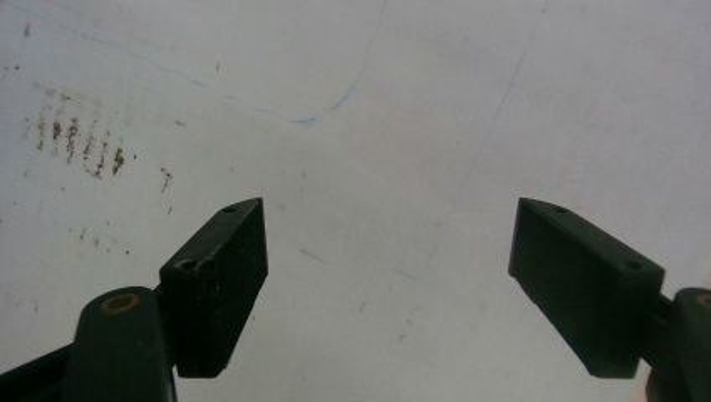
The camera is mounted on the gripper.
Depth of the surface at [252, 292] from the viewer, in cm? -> Estimated at 9 cm.
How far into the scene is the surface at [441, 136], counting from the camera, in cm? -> The surface at [441, 136] sits about 19 cm away.
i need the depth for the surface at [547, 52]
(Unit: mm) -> Looks like 173 mm.
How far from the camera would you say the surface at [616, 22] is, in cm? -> About 17 cm from the camera.
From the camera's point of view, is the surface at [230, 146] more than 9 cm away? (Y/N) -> Y
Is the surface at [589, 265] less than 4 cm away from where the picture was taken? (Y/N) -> N
